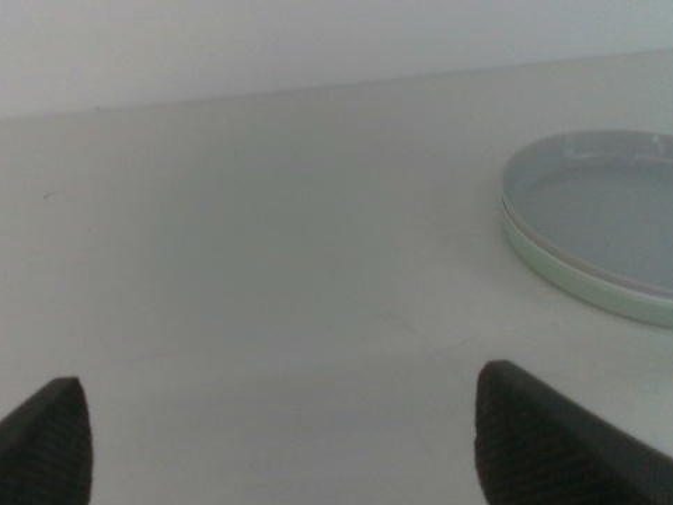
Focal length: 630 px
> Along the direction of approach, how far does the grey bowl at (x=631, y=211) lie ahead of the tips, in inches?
about 12.5 in
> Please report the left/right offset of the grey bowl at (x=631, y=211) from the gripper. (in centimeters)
right: 24.5 cm
